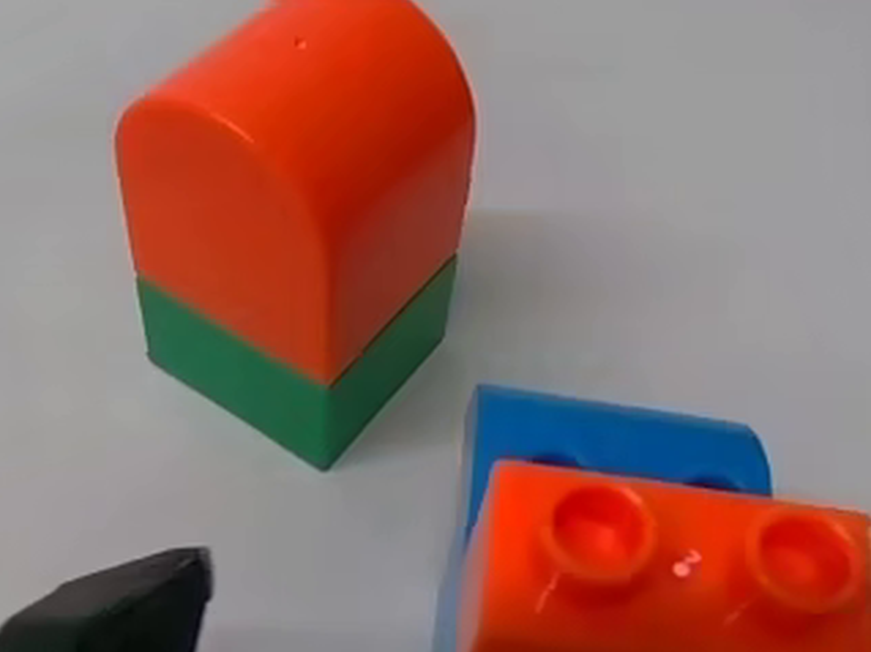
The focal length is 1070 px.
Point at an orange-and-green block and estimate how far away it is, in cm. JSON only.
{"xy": [296, 216], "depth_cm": 11.8}
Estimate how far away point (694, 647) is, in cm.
8.7
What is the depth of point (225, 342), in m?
0.144
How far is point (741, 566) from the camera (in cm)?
8.9
